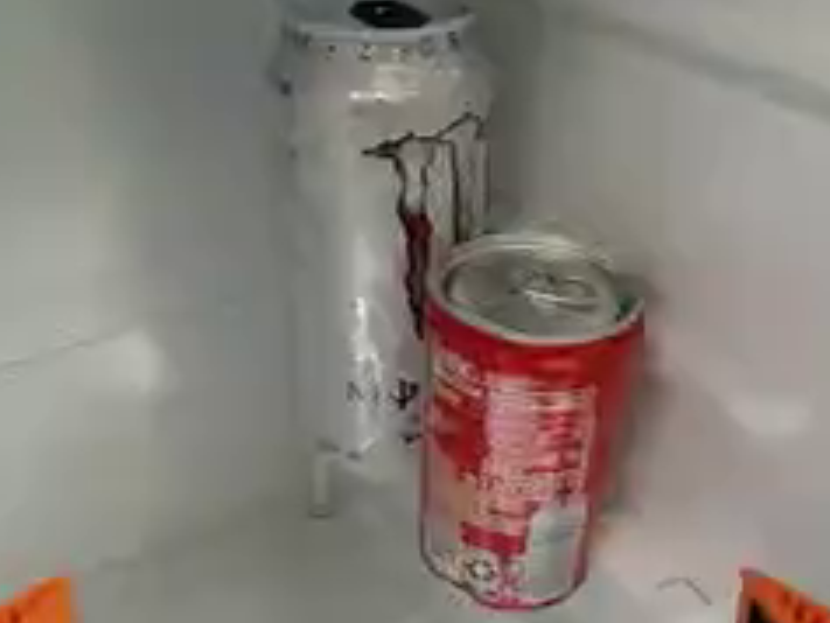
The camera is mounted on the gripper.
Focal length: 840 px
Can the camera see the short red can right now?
Yes
